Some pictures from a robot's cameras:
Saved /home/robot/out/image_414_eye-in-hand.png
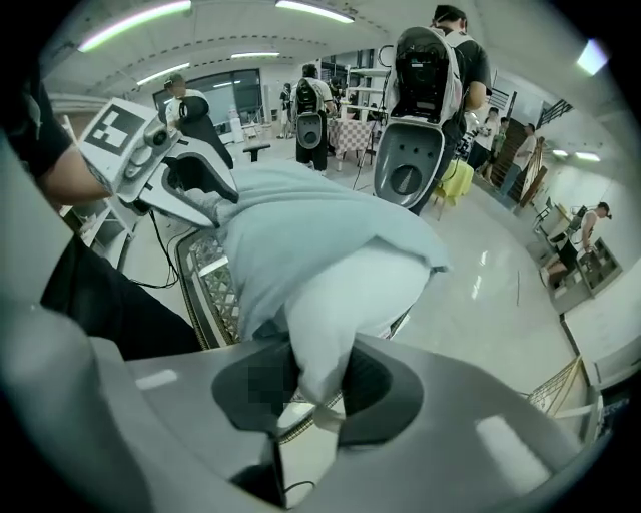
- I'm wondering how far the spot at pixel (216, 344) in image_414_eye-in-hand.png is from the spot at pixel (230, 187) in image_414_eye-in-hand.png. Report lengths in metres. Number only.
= 0.313
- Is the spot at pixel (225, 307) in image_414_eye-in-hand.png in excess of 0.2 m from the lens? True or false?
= True.
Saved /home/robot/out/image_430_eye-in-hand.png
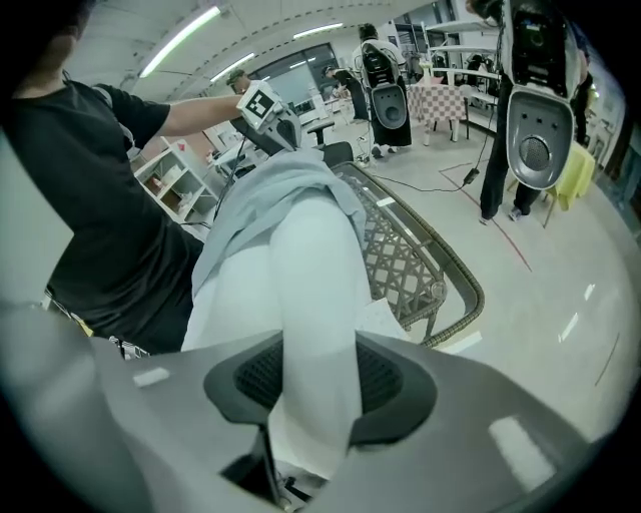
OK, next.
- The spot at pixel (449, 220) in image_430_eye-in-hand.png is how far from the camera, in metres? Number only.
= 0.940
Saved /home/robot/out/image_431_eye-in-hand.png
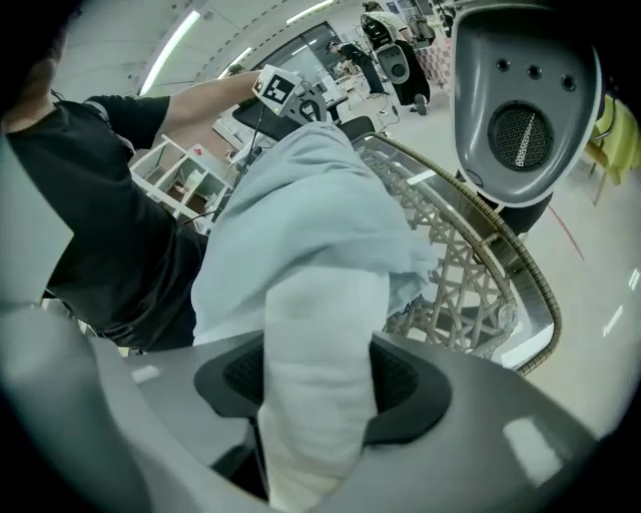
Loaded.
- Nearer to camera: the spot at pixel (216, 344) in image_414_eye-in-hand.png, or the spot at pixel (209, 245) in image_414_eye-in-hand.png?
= spot at pixel (216, 344) in image_414_eye-in-hand.png
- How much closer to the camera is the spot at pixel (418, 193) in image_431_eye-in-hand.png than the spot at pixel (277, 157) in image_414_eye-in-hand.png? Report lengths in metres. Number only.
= 2.423
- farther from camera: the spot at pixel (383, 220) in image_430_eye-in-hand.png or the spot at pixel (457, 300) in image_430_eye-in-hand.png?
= spot at pixel (383, 220) in image_430_eye-in-hand.png
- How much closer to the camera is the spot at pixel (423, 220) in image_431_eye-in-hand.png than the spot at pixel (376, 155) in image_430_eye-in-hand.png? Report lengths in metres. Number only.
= 1.486
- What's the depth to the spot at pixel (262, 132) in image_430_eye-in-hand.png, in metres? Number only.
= 0.311
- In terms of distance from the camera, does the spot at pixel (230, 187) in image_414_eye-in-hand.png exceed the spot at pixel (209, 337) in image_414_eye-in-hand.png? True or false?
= False.
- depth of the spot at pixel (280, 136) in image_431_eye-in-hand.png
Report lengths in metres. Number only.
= 0.770
